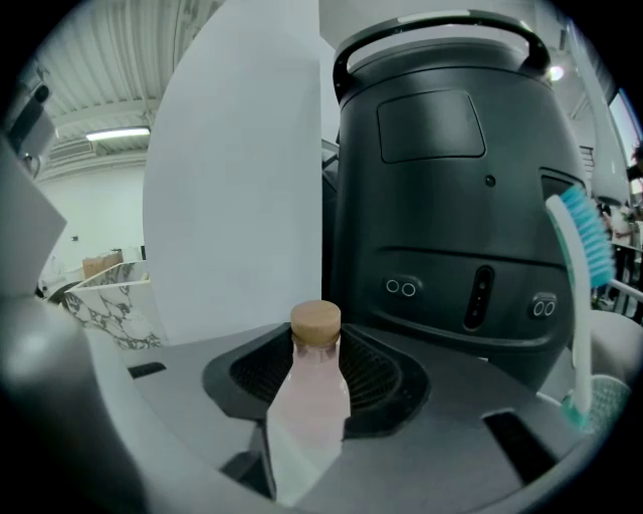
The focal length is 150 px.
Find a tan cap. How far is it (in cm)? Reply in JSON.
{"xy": [315, 320], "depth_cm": 8.8}
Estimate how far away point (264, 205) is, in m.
0.184
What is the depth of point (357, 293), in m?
0.280
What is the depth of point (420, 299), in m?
0.198
